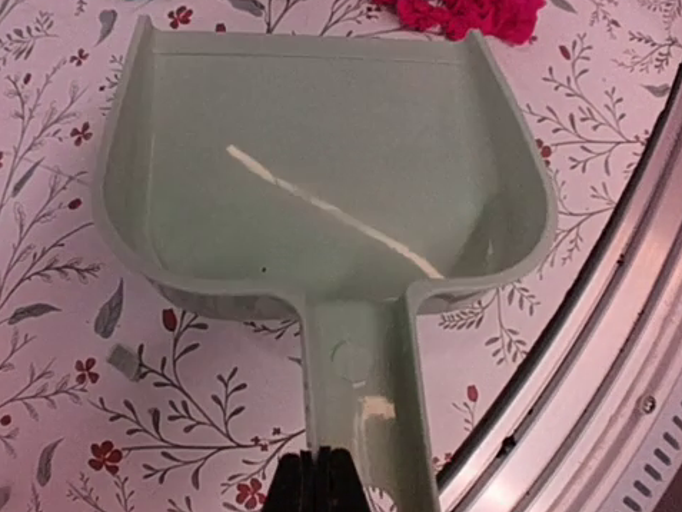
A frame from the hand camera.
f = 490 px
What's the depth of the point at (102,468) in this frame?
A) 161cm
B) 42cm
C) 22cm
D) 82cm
C
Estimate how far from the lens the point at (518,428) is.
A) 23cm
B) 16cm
A
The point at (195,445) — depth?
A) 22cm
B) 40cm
A
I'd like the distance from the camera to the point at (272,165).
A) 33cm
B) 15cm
B
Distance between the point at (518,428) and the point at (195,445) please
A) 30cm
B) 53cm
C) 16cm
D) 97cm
C
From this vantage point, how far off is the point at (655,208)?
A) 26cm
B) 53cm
A
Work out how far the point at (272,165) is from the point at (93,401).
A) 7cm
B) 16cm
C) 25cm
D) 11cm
B
